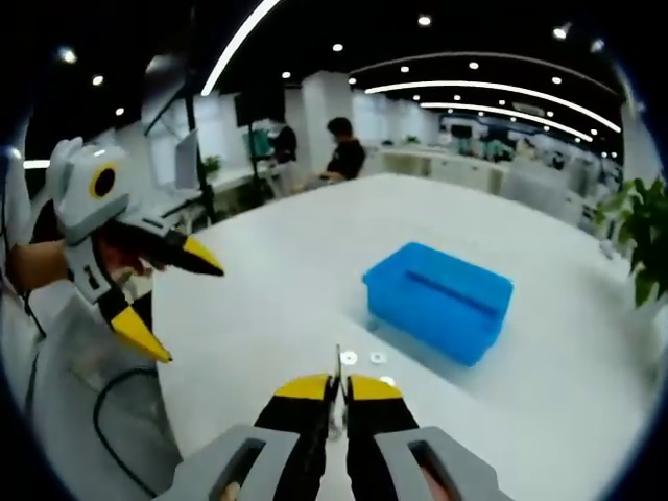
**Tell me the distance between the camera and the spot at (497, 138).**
10.2 ft

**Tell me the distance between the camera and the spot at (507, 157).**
10.1 ft

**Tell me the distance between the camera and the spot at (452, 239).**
1.4 ft

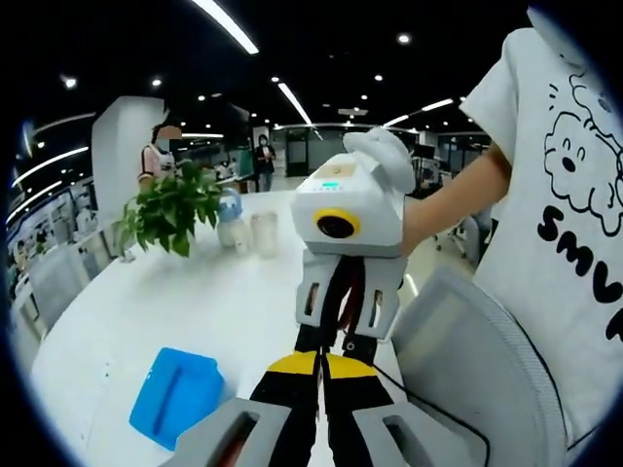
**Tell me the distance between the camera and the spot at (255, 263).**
2.0 ft

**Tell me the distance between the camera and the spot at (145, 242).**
1.5 ft

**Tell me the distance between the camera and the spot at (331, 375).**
0.3 ft

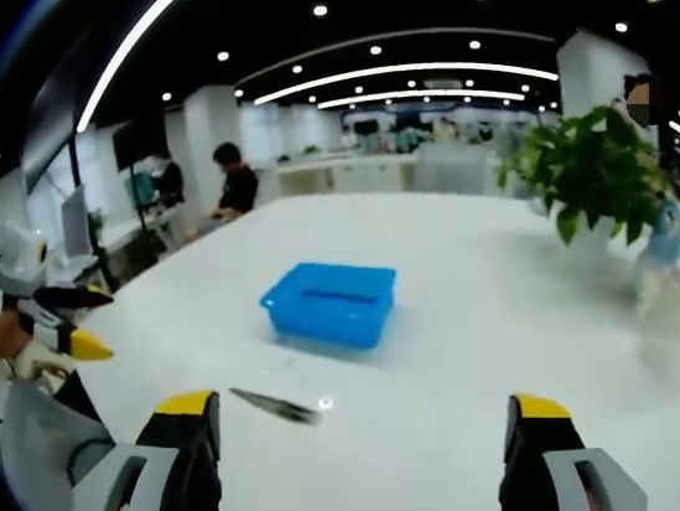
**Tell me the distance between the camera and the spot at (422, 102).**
14.4 ft

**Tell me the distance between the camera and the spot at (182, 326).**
1.3 ft

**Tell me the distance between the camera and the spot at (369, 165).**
8.4 ft

